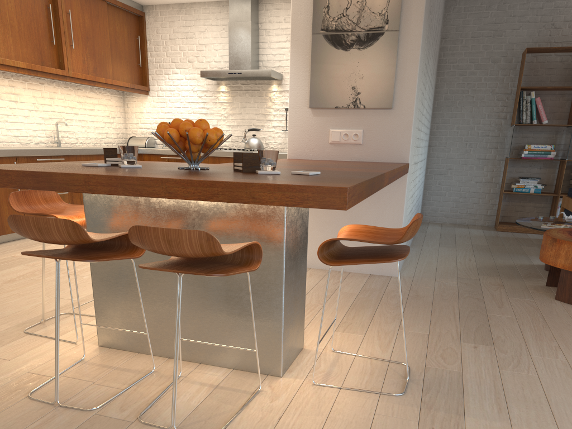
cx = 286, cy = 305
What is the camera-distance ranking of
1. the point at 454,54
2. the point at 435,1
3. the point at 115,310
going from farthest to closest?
the point at 454,54 > the point at 435,1 > the point at 115,310

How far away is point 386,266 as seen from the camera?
4088mm

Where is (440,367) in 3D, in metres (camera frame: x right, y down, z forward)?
(0.77, 0.31, 2.43)

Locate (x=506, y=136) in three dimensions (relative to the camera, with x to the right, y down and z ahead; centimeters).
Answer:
(292, -224, 645)

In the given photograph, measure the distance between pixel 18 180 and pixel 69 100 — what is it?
5.18 meters

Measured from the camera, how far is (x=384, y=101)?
3700 mm

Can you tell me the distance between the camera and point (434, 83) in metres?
6.11

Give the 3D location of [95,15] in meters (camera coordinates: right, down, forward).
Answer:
(-2.33, -3.56, 5.98)

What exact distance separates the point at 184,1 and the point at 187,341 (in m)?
6.06

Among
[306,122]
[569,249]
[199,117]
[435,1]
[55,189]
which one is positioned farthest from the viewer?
[199,117]

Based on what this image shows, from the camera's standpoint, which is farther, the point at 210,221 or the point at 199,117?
the point at 199,117

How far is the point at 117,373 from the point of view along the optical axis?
228 cm

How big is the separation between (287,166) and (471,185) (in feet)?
15.7

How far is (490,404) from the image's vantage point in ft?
6.89

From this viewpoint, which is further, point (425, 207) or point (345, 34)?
point (425, 207)

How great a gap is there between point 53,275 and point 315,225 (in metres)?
2.17

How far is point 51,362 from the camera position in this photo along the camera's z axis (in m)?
2.37

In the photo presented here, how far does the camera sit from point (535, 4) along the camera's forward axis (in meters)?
5.94

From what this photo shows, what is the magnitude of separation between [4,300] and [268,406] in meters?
2.23

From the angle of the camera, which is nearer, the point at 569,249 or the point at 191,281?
the point at 191,281

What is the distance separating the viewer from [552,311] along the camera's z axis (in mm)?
3323

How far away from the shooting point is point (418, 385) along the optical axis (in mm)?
2248

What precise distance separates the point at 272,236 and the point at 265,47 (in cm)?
540
